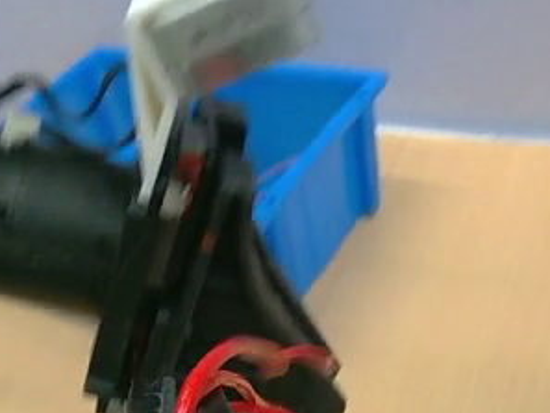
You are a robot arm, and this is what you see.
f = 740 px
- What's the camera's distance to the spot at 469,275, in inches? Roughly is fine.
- 21in
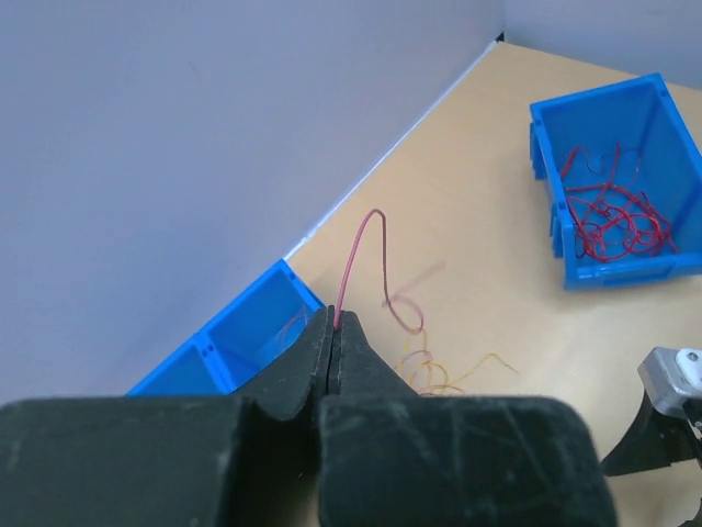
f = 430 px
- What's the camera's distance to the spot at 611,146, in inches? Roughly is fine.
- 23in
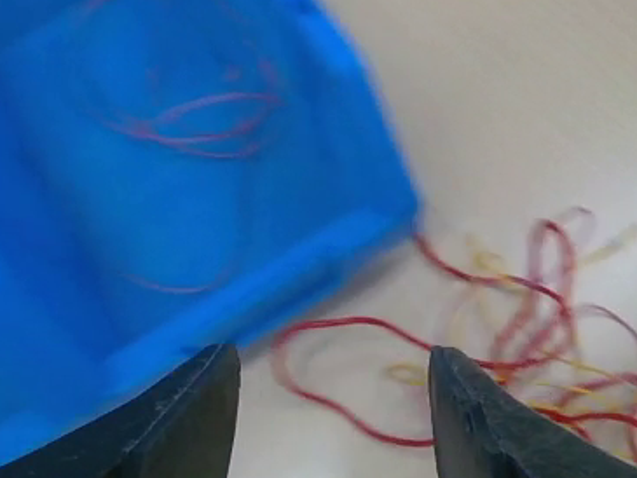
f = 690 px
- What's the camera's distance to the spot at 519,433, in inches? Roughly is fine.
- 4in
